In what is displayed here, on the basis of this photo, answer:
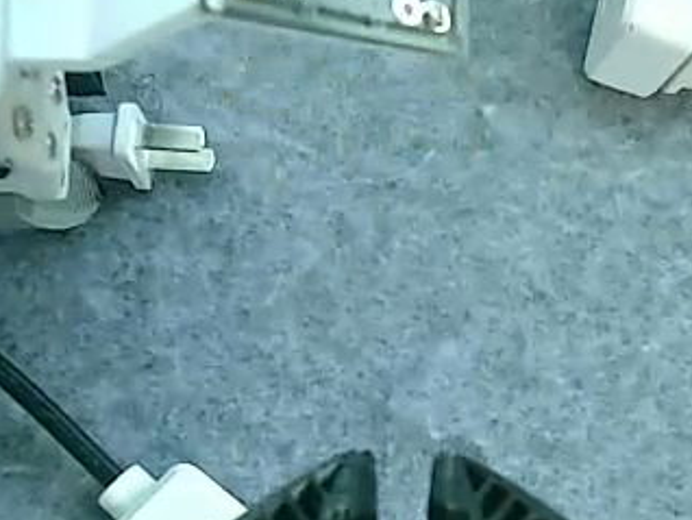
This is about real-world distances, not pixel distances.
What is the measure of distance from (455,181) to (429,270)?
25mm

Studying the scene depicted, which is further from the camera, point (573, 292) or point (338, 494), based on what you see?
point (573, 292)

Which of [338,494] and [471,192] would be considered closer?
[338,494]

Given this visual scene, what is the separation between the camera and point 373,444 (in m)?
0.231

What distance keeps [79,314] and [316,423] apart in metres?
0.060

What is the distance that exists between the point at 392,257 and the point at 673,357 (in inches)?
2.97

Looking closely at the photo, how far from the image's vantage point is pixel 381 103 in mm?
254

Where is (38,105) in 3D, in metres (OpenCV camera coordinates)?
(-0.050, -0.025, 0.169)

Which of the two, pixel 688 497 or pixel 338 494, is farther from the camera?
pixel 688 497

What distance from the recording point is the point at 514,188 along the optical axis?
25.0cm

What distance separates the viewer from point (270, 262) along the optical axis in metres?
0.241

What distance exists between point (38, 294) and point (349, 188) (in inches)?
3.03

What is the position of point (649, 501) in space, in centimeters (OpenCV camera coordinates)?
(7.4, 5.9, 23.1)

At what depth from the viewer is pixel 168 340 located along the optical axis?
0.771 ft

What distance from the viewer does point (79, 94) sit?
0.757 feet

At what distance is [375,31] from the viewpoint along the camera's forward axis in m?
0.143

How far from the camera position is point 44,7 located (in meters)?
0.149

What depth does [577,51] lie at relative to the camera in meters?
0.261

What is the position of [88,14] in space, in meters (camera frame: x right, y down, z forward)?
(-0.037, -0.035, 0.148)

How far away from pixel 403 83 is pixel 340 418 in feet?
0.289

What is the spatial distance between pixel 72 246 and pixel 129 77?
0.147 ft
